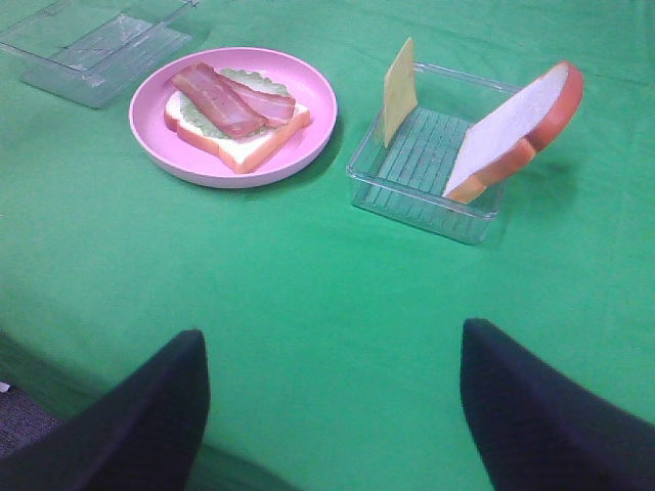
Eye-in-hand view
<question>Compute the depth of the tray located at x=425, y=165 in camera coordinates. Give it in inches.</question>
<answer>20.3 inches.</answer>
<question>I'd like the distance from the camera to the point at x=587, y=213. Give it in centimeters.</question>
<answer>48.6 centimeters.</answer>
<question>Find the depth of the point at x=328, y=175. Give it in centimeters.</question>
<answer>50.0 centimeters.</answer>
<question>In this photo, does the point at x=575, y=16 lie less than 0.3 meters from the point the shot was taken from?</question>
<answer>No.</answer>
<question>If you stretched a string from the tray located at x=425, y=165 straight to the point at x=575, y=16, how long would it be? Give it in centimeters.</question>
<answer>41.5 centimeters.</answer>
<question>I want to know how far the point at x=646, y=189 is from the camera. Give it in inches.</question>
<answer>20.1 inches.</answer>
